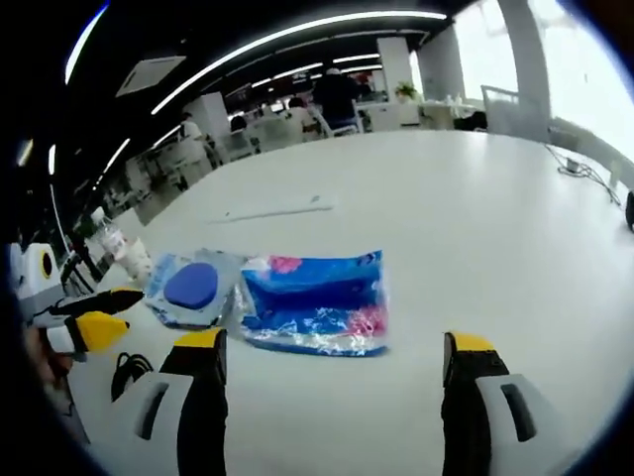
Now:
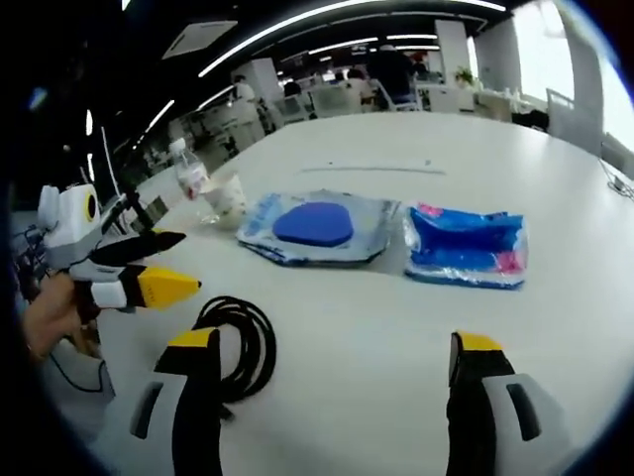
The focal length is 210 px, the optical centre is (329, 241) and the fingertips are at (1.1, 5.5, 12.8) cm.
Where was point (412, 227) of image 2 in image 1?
[246, 291]
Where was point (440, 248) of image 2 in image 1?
[282, 309]
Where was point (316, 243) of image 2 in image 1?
[186, 306]
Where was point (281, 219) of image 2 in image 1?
[170, 281]
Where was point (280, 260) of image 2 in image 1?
[163, 321]
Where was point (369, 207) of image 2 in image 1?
[235, 264]
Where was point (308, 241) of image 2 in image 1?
[182, 304]
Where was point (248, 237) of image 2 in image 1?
[148, 299]
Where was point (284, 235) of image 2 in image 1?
[169, 297]
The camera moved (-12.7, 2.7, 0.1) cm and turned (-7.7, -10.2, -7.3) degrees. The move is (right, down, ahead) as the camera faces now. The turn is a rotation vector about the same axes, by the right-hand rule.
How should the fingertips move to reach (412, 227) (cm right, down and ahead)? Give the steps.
Same point in image 1: (246, 291)
Lens distortion: too large to triangulate
Estimated depth ≈ 19.1 cm
Right of the camera ≈ 8.0 cm
Down from the camera ≈ -1.3 cm
From the fingertips = (right, down, depth) - fingertips = (8.0, -1.3, 19.1) - (1.1, 5.5, 12.8) = (6.9, -6.8, 6.3) cm
Between the fingers? no
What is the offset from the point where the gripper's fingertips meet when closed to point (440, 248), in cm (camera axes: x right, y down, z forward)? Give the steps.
Same point in image 1: (282, 309)
Lens distortion: too large to triangulate
Estimated depth ≈ 18.9 cm
Right of the camera ≈ 11.0 cm
Down from the camera ≈ 0.7 cm
From the fingertips = (right, down, depth) - fingertips = (11.0, 0.7, 18.9) - (1.1, 5.5, 12.8) = (9.9, -4.8, 6.1) cm
Between the fingers? no
